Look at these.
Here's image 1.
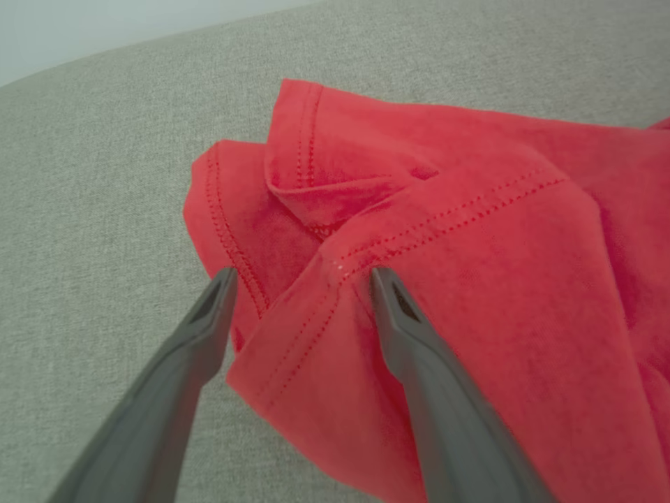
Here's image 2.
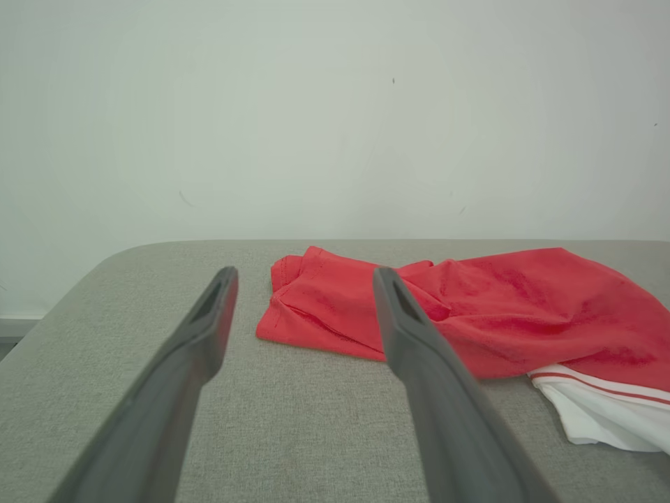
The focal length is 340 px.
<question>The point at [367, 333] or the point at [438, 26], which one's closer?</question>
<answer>point at [367, 333]</answer>
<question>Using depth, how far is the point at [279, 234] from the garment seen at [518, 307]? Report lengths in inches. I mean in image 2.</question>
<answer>18.6</answer>
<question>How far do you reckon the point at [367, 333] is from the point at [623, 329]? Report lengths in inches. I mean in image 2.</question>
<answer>9.4</answer>
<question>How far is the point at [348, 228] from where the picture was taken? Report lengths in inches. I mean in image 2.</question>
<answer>28.2</answer>
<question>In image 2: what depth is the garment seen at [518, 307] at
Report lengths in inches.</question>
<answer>13.2</answer>
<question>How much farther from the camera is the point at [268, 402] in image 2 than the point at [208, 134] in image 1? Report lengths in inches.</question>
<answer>3.5</answer>
